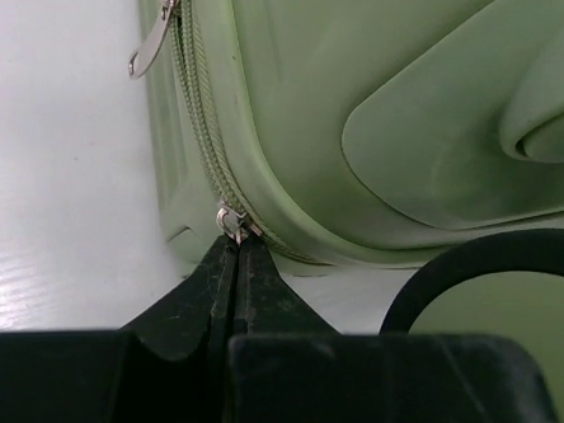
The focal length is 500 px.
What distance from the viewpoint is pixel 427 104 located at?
4.05 inches

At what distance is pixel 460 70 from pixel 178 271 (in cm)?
19.0

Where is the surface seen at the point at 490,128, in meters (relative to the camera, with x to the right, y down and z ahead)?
(0.044, -0.017, 0.105)

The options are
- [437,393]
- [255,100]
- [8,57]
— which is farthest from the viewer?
[8,57]

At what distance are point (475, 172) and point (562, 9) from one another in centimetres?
4.1

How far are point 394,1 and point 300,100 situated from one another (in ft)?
0.10

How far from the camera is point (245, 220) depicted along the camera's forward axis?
0.14 meters

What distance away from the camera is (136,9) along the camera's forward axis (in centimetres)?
28.4

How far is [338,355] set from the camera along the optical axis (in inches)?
1.32

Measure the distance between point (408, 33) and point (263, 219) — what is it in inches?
2.47

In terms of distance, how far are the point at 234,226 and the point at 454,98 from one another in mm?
69

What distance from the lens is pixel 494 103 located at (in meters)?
0.10

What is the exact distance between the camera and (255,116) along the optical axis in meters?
0.12

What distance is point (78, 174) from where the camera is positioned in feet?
0.81

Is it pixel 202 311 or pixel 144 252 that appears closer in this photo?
pixel 202 311

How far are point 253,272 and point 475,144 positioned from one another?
57 mm

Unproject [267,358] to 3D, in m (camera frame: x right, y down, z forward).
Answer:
(-0.001, 0.010, 0.033)

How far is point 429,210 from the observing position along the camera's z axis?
0.13 m

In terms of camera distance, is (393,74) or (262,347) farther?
(393,74)

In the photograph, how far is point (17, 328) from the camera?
0.711 ft

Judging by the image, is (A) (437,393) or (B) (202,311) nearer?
(A) (437,393)

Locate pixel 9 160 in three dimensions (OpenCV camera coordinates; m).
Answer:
(-0.132, -0.024, 0.233)

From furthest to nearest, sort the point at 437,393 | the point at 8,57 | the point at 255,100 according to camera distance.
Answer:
1. the point at 8,57
2. the point at 255,100
3. the point at 437,393
